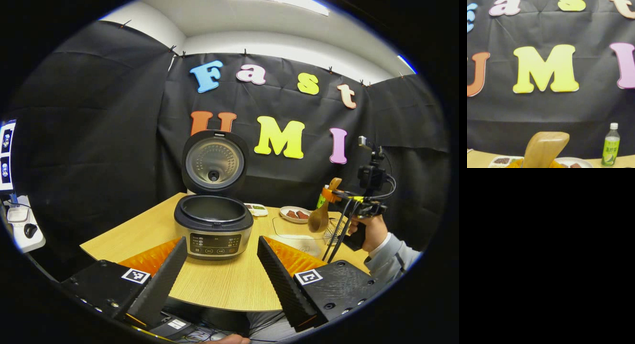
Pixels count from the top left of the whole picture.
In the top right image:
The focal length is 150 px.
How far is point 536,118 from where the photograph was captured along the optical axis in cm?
70.9

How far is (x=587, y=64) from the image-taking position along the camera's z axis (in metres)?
0.774

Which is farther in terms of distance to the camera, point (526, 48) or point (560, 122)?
point (526, 48)

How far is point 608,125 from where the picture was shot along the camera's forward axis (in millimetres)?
705

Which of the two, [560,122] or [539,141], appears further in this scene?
[560,122]

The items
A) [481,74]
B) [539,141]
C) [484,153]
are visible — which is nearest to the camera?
[539,141]

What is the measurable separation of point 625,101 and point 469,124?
901mm

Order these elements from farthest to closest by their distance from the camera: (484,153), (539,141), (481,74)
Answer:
(481,74)
(484,153)
(539,141)

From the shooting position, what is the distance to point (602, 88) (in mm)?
737

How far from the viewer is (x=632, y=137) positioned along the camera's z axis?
2.262 feet

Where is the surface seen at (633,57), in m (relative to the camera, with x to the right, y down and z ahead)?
(0.507, -0.201, 0.750)

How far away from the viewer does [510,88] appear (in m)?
0.745

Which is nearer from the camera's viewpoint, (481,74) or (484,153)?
(484,153)

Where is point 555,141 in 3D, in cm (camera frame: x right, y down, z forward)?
(0.3, 3.7, 7.7)

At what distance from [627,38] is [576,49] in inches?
14.34

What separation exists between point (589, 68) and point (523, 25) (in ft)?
1.637

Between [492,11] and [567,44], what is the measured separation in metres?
0.600

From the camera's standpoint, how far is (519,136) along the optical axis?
688 mm

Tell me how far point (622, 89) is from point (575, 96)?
0.274 meters

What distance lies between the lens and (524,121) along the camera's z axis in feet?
2.315

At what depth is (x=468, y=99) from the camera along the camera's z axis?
72.5 cm

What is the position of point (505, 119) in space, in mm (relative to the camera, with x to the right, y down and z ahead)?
(-237, 209, 706)

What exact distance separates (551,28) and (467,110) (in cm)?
74.9
